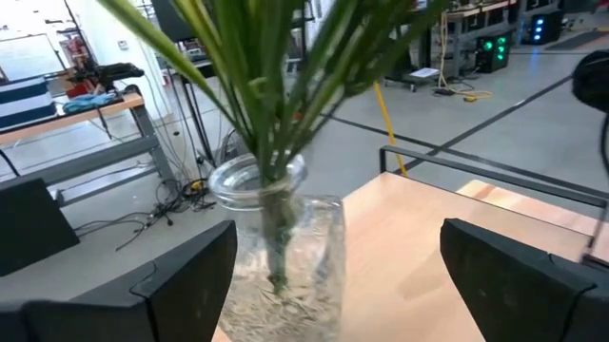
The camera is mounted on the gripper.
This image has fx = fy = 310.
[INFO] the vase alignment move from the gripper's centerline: left 2 cm; down 5 cm
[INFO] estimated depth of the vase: 15 cm
